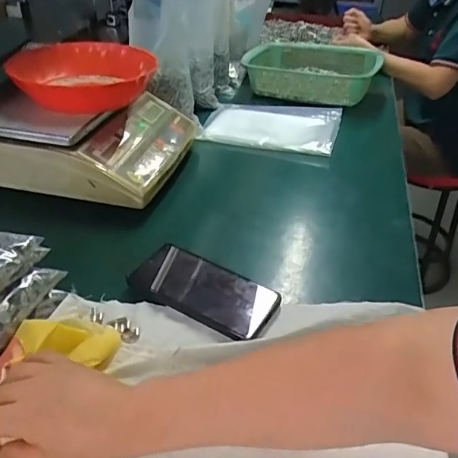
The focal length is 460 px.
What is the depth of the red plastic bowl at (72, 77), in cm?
69.6
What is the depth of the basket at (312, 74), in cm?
106.9
